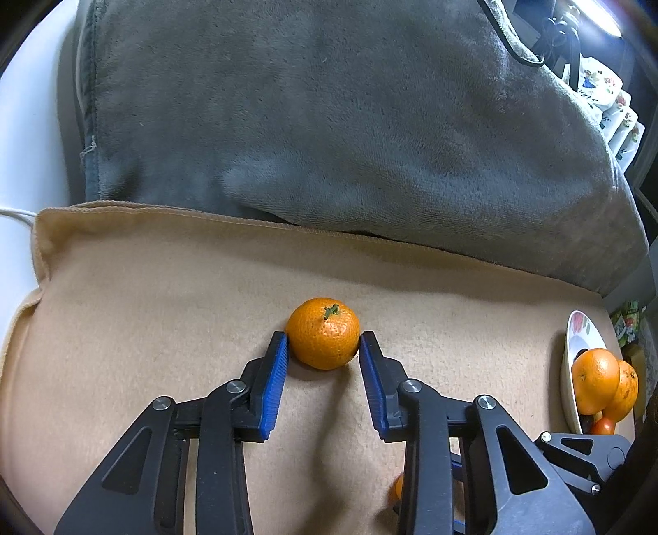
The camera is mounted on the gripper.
What's the depth to the point at (480, 382), in centimetres? Just the number.
Answer:
13.7
Which is closest to the camera between the point at (299, 336) and the point at (404, 408)?
Answer:
point at (404, 408)
Let me know the depth of the point at (257, 386). In centimetres, please. Just the number.
Answer:
7.9
distance from camera to the point at (509, 211), in centimetres? Just the number.
Answer:
13.0
Find the distance between the point at (453, 184) and the camera. In centimetres, please. Just the number.
Answer:
12.2
From the camera, how far is the point at (364, 438), in centimetres? Just the number.
Answer:
10.6
